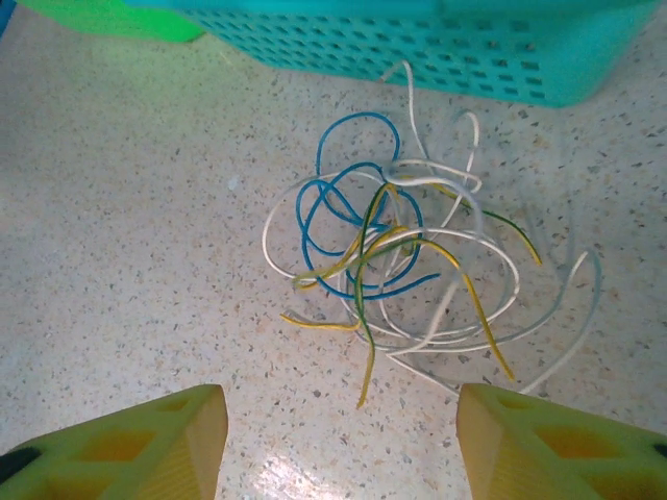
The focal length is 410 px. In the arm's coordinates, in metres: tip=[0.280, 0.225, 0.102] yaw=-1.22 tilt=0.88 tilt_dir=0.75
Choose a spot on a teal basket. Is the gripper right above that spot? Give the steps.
Teal basket: pixel (521, 53)
Spot straight below the gripper: (434, 398)
Error right in the picture ≈ 0.052 m
Error up in the picture ≈ 0.108 m
Picture right, in the arm's axes = (cos(yaw), sin(yaw)) = (cos(-1.22), sin(-1.22)) = (0.344, -0.939)
Picture up, in the arm's axes = (-sin(yaw), cos(yaw)) = (0.939, 0.344)
Move = error right × picture right + error up × picture up = 0.052 × (0.344, -0.939) + 0.108 × (0.939, 0.344) = (0.119, -0.012) m
New position = tip + move = (0.280, 0.225) + (0.119, -0.012) = (0.399, 0.213) m
Length of the move = √(0.119² + (-0.012)²) = 0.120 m
Lined up (within 0.02 m)? 0.120 ≥ 0.02, so no
